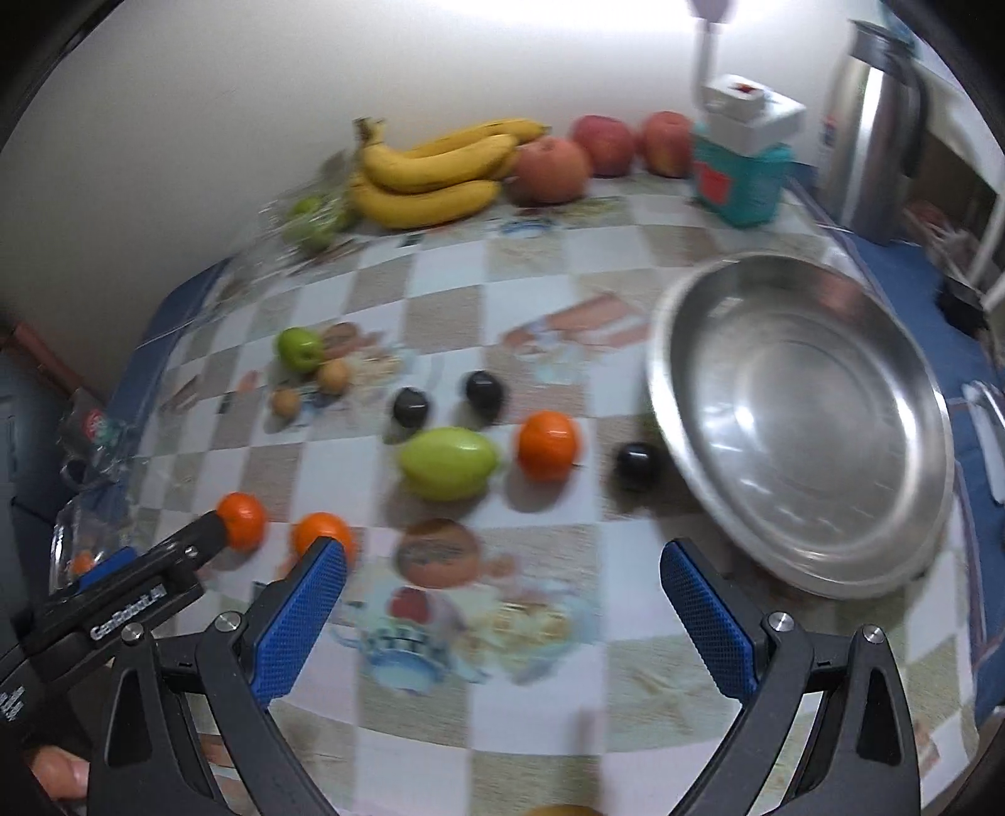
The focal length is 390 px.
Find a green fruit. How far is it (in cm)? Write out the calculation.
Location: (445, 463)
Opposite edges: (399, 464), (497, 464)
Size in pixels = 497 - 399 = 98 px
Actual size ~ 5.1 cm
Depth = focal length * actual size / size in pixels = 390 * 5.1 / 98 = 20.3 cm
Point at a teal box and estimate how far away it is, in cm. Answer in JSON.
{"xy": [741, 188], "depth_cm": 23.1}
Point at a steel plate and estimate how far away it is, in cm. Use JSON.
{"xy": [804, 420], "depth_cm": 18.4}
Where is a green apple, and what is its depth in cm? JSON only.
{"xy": [298, 346], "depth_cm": 26.5}
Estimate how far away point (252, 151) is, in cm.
35.2
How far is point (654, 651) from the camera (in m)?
0.153
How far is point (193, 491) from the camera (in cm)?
26.6
